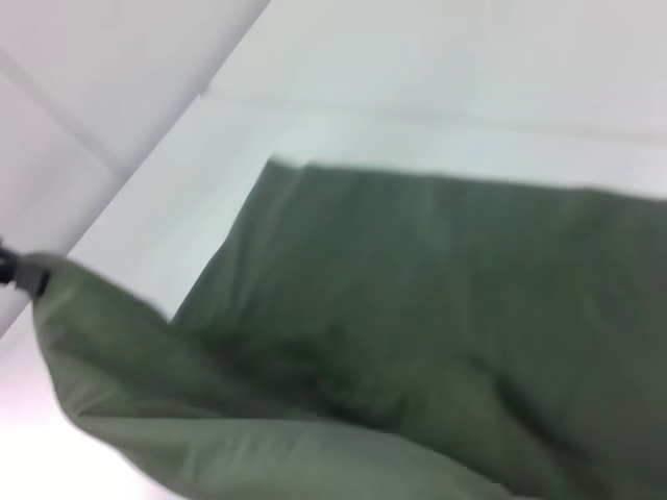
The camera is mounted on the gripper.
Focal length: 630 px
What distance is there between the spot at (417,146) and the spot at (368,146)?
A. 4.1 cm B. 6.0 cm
B.

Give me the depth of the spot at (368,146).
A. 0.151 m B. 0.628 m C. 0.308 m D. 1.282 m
B.

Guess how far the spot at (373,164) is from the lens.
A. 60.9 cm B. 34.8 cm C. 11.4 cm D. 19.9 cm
A.

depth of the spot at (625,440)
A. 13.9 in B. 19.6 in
A.

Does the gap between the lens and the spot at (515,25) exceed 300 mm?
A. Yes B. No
A.

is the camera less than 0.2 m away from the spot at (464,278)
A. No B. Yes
A.

